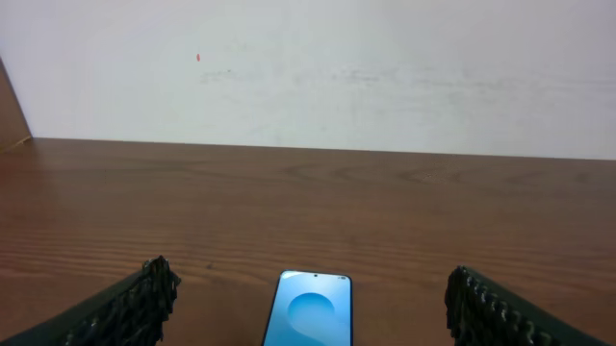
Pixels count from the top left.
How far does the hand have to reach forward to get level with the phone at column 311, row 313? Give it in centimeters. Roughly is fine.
Looks like 13 cm.
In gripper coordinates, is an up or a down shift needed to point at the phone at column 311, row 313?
Move the gripper down.
